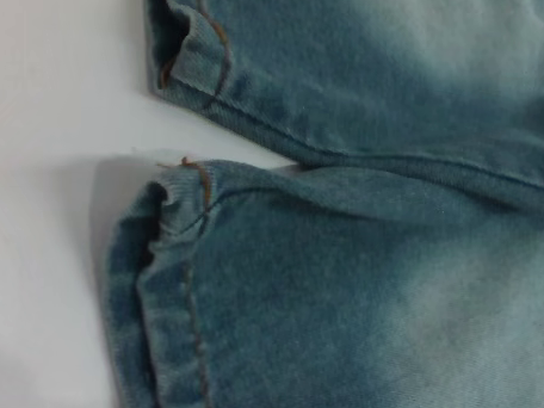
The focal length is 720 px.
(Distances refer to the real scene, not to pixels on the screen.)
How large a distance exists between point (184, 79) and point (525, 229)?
0.609 ft

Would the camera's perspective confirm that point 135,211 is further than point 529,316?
No

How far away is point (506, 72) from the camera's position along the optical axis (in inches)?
13.61

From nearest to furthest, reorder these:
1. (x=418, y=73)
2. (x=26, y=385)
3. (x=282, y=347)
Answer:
(x=26, y=385) < (x=282, y=347) < (x=418, y=73)

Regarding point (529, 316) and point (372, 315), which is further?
point (529, 316)

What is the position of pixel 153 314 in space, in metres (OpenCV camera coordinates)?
(-0.032, 0.030, 0.195)

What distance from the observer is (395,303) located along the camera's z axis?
263 mm

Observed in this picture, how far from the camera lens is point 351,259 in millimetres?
254

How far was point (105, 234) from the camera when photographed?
197 millimetres

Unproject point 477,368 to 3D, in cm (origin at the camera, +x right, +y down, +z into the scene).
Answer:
(8.1, 6.4, 28.5)

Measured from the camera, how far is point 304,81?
250mm

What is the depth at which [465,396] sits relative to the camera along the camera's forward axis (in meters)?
0.277

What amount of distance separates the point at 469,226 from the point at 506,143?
36 mm

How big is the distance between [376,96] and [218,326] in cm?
12.0

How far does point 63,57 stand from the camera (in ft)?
0.659

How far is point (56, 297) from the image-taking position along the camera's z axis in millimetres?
185

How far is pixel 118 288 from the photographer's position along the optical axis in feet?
0.629

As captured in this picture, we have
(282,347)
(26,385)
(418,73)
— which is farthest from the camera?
(418,73)

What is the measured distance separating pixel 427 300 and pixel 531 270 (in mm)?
74

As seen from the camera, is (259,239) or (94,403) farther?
(259,239)

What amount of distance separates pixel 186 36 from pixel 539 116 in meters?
0.192

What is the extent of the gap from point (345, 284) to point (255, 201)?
53 mm

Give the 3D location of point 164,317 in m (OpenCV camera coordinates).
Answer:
(-0.029, 0.031, 0.197)
